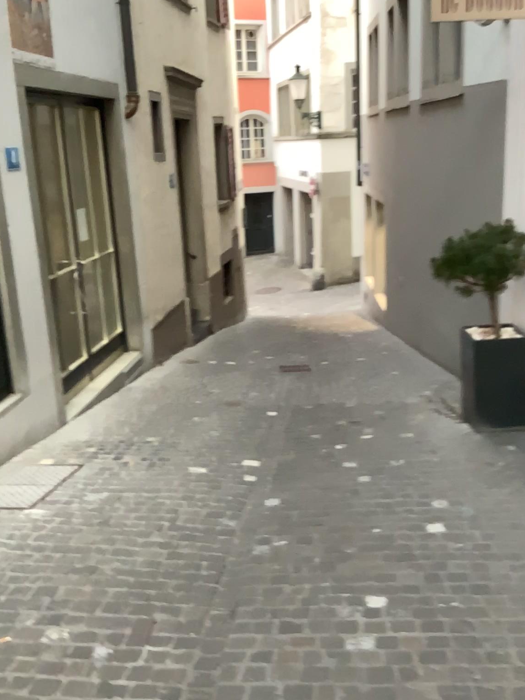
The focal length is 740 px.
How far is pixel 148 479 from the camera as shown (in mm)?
4542

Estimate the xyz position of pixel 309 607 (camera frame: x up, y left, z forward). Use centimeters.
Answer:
(-104, -19, 298)

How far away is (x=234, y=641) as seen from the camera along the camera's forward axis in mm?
2761

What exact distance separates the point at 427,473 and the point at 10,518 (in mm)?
2416

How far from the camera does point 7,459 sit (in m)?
5.05

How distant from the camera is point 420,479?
4384mm

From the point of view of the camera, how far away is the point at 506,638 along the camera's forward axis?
8.66 ft

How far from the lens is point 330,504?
408 cm

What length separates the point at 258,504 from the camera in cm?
414

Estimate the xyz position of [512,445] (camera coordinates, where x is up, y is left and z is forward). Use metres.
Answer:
(-0.64, -1.69, 4.92)

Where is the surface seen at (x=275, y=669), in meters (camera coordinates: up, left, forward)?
(-1.11, -0.05, 2.57)

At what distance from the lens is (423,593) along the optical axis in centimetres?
301

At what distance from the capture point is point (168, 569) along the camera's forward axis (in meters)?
3.36
